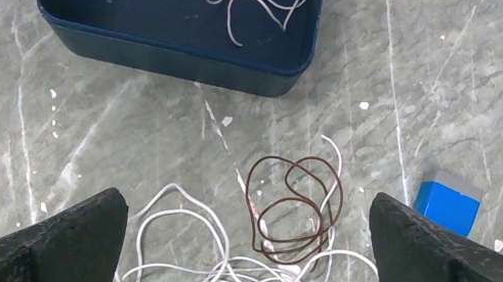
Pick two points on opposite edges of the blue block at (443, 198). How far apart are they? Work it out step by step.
Actual size ~ 4.7 cm
Edge pixels: (420, 187), (476, 215)
Size in the image = sqrt((476 - 420)**2 + (215 - 187)**2) = 63 px
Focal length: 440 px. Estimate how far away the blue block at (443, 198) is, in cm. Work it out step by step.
Depth = focal length * actual size / size in the image = 440 * 4.7 / 63 = 32.8 cm
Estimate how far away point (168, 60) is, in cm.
30.5
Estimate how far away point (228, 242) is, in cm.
32.2
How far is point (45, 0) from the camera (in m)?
0.28
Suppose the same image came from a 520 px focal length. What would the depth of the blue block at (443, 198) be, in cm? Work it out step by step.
Depth = focal length * actual size / size in the image = 520 * 4.7 / 63 = 38.8 cm
